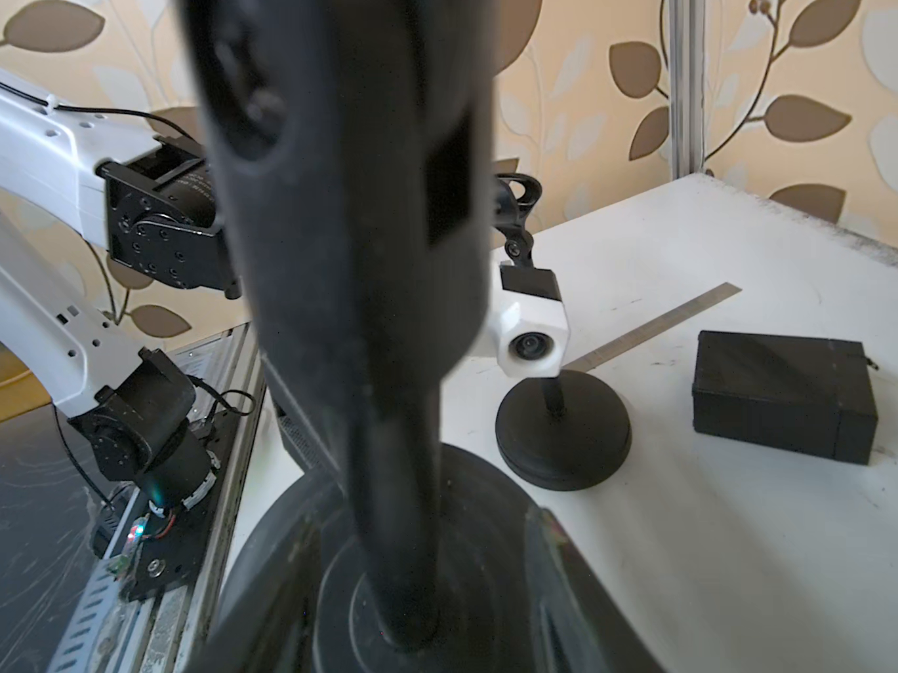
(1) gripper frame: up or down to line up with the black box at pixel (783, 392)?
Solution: Down.
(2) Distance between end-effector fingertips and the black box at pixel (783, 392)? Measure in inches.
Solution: 13.1 in.
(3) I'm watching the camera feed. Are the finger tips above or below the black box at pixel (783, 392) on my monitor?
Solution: Below.
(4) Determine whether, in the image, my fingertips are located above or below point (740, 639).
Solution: Above.
